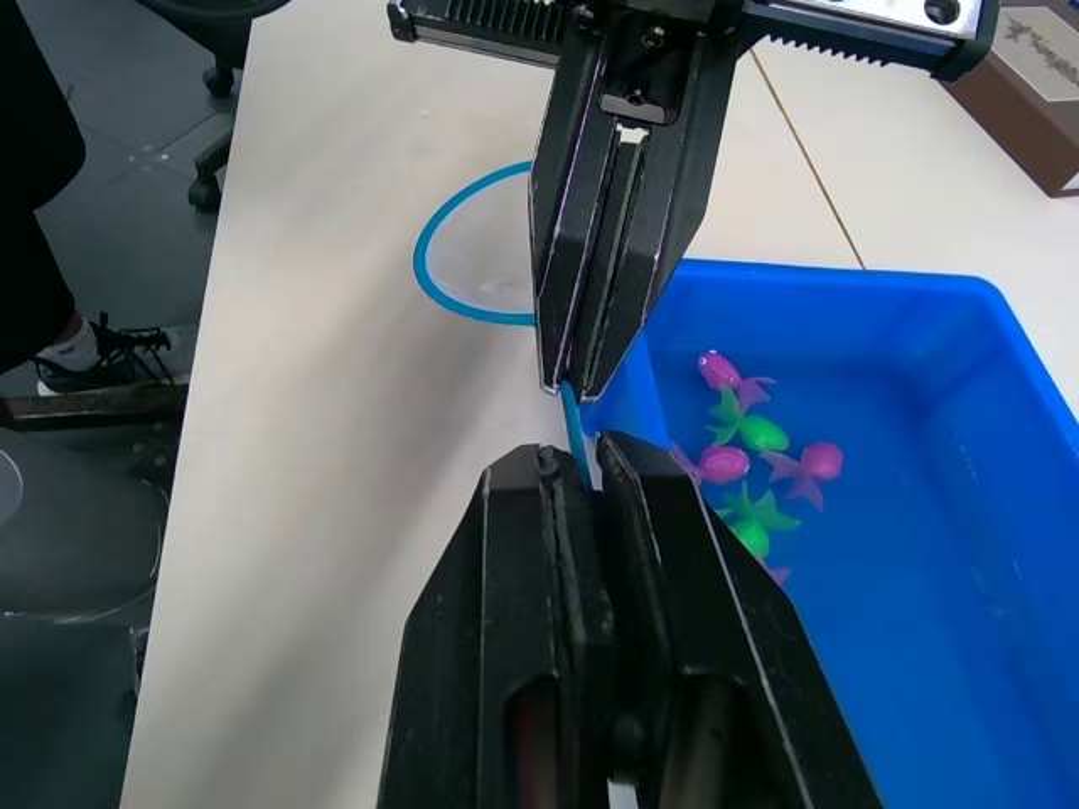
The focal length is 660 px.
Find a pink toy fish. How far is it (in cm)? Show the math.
Position in the image: (821, 459)
Opposite edges: (769, 451), (832, 479)
Span in the image = sqrt((832 - 769)**2 + (479 - 451)**2) = 69 px
Actual span ~ 3.0 cm
Depth = focal length * actual span / span in the image = 660 * 3.0 / 69 = 28.7 cm
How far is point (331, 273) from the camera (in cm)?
33.6
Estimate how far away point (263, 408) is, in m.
0.289
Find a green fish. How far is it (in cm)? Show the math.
Position in the image: (762, 433)
Opposite edges: (711, 407), (766, 450)
Span in the image = sqrt((766 - 711)**2 + (450 - 407)**2) = 70 px
Actual span ~ 3.0 cm
Depth = focal length * actual span / span in the image = 660 * 3.0 / 70 = 28.3 cm
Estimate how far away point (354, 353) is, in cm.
31.1
